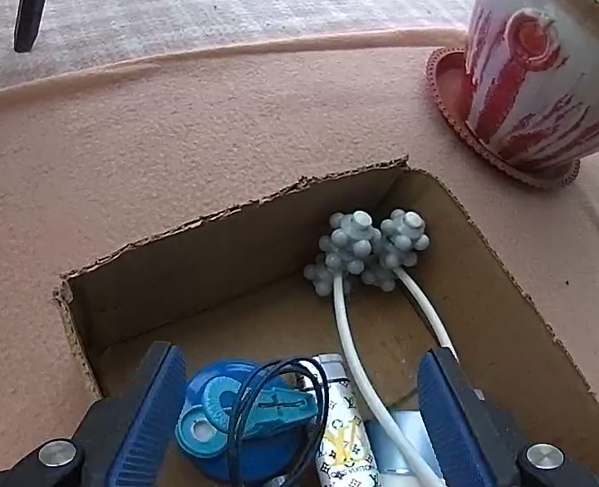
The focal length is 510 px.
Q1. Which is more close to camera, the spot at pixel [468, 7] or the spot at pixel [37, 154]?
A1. The spot at pixel [37, 154] is nearer.

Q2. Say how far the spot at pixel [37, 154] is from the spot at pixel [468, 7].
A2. Somewhere around 46.4 cm.

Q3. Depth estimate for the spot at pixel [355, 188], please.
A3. It's about 21.4 cm away.

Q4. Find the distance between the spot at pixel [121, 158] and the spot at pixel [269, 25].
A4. I get 17.5 cm.

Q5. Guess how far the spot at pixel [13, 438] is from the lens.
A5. 16.6 cm or so.

